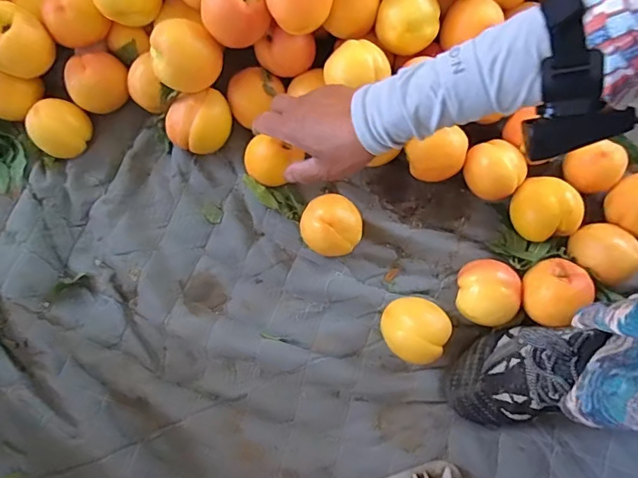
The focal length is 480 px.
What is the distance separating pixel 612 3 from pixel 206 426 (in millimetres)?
478

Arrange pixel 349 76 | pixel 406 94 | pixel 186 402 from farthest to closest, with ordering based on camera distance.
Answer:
1. pixel 186 402
2. pixel 349 76
3. pixel 406 94

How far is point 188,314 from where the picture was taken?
0.50 metres

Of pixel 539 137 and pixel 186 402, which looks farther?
pixel 186 402

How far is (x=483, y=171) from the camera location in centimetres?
49.3

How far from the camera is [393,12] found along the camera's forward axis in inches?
17.80

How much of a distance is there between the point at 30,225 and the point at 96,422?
8.74 inches

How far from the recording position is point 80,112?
516 millimetres

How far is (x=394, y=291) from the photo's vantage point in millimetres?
512

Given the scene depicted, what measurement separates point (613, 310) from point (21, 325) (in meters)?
0.54

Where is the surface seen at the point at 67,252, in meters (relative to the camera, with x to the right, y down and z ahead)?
(-0.284, 0.015, 0.537)

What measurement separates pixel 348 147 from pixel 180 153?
23.8 centimetres

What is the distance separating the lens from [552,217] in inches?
18.51

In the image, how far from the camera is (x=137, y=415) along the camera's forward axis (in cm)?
50.0

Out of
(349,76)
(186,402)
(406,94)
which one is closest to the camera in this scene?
(406,94)

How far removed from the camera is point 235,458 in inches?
18.52

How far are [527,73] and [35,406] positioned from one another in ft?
1.74

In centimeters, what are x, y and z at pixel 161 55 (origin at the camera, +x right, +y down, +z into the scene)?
(-15.1, -17.5, 45.5)

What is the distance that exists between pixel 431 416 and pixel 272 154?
31.8 centimetres

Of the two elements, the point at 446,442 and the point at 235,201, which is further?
the point at 235,201

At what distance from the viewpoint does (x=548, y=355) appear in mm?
430

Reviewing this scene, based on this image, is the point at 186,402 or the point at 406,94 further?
the point at 186,402

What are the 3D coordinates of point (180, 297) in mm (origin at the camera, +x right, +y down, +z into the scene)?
(-152, 63, 520)
